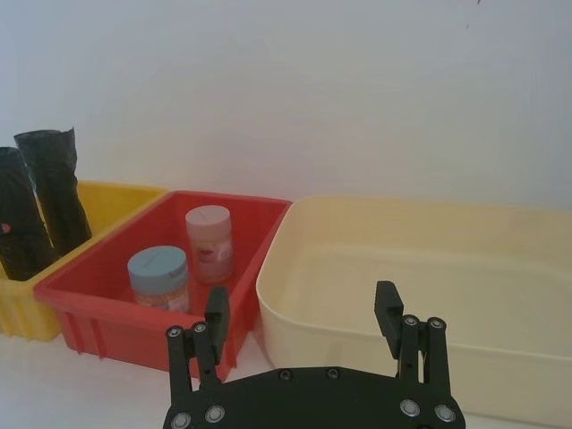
Q: Distance between pixel x=242, y=133 and pixel x=280, y=267 please
Use centimeters. Say it as you would aloud.
A: twenty-two centimetres
Q: Tell me: pixel x=280, y=267 or pixel x=242, y=133, which is nearer the camera?
A: pixel x=280, y=267
Q: Quick one: depth of pixel x=442, y=153 (centimeters)? Say it as you would aloud.
A: forty-four centimetres
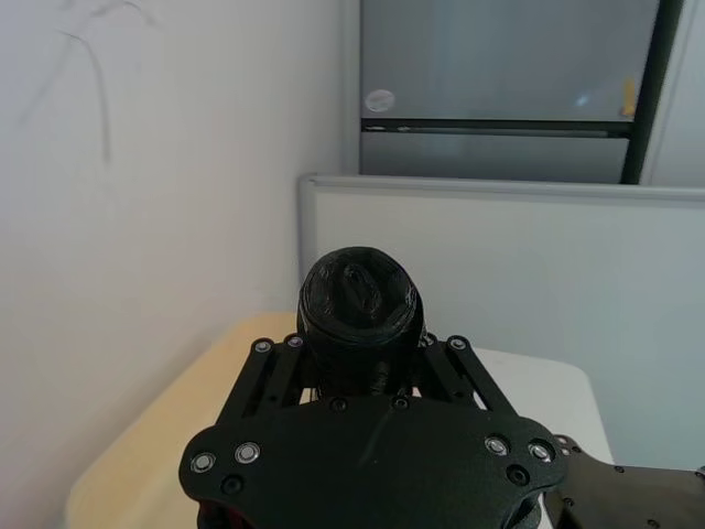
Q: Distance between pixel x=267, y=325 and pixel x=339, y=20 please
Use centimeters. Say it as you would aloud.
A: sixty-four centimetres
Q: Tell me: pixel x=201, y=454 or pixel x=6, y=311, which is nearer the camera?
A: pixel x=201, y=454
Q: Quick one: depth of pixel x=633, y=338 (centimeters)? Say it as you would aloud.
A: seventy-seven centimetres
